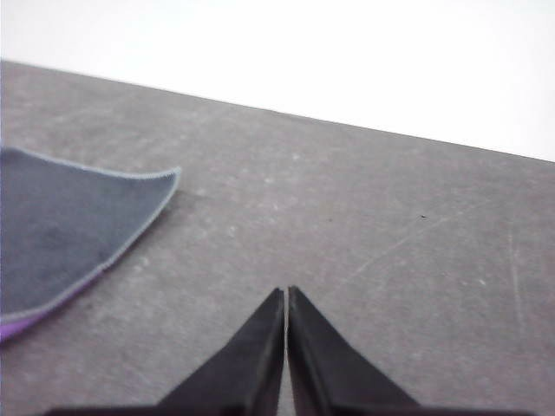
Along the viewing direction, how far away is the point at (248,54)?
Measured from the camera, the point at (248,54) is 70.2 cm away.
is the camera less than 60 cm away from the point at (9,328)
yes
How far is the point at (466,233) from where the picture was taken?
The range from the camera to the point at (466,233) is 43.0 cm.
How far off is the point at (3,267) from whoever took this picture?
The distance between the lens and the point at (3,267) is 30.4 cm.
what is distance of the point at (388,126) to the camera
Along the camera's viewing axis, the point at (388,126) is 70.6 cm out.
